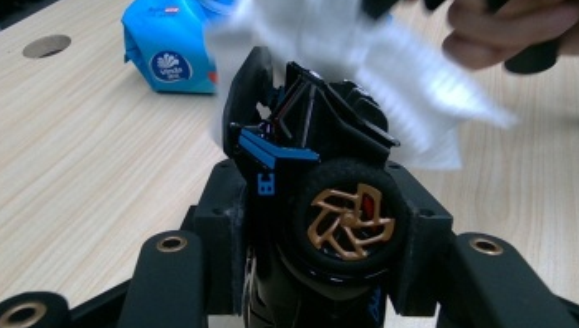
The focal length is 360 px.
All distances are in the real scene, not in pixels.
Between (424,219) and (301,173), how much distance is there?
1.04 inches

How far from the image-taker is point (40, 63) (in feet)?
1.146

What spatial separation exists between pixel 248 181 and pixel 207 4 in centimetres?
23.7

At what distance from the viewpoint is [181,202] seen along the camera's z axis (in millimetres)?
232

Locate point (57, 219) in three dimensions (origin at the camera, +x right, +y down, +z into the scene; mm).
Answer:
(-150, 36, 225)

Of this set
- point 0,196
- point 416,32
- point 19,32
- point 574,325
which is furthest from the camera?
point 19,32

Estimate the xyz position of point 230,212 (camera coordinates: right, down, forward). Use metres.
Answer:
(-0.012, 0.010, 0.073)

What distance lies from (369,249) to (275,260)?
0.071ft

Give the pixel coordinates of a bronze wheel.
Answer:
(349, 222)

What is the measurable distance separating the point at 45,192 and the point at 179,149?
95 mm

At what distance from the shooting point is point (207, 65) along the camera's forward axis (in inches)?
10.85

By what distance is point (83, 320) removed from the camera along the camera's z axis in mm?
60

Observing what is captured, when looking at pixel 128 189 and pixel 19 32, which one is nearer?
pixel 128 189

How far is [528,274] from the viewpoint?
0.063 m

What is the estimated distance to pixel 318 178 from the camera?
0.075 m

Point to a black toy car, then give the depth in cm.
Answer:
(321, 169), 7.6 cm

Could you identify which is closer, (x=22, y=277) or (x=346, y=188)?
(x=346, y=188)

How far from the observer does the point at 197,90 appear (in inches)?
11.69

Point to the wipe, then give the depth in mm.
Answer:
(387, 53), 129 mm

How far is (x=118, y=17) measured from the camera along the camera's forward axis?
411 mm
